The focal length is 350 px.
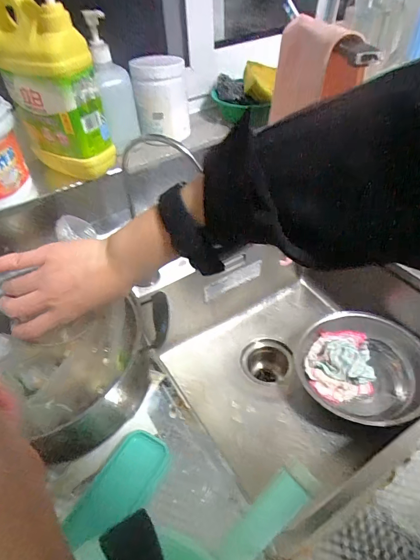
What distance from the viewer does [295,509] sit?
29.5cm

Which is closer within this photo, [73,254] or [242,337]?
[73,254]

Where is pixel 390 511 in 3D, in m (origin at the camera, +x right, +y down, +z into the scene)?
(0.201, 0.258, 0.390)

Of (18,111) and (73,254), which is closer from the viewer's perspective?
(73,254)

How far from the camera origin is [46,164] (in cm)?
58.1

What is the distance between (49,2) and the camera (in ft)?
1.368

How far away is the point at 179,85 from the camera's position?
2.011 feet

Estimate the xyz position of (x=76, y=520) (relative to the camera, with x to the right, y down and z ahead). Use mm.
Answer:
(-145, 263, 375)

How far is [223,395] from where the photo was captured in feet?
2.277

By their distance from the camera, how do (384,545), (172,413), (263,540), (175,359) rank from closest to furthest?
1. (263,540)
2. (384,545)
3. (172,413)
4. (175,359)

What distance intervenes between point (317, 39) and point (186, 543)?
617 mm

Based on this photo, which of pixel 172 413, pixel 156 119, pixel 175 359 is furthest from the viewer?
pixel 175 359

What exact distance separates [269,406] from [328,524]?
11.88 inches

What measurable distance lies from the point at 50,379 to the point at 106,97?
43.1 cm

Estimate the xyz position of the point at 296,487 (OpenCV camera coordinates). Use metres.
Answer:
(0.076, 0.181, 0.304)

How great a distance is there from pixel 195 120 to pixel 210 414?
570 millimetres

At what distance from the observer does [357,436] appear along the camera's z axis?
2.065 feet

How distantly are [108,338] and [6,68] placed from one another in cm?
38.6

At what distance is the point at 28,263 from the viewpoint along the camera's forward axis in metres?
0.318

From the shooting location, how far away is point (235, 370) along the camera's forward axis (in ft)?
2.444

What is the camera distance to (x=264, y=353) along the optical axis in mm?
806

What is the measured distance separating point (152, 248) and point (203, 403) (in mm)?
460

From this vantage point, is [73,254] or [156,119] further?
[156,119]
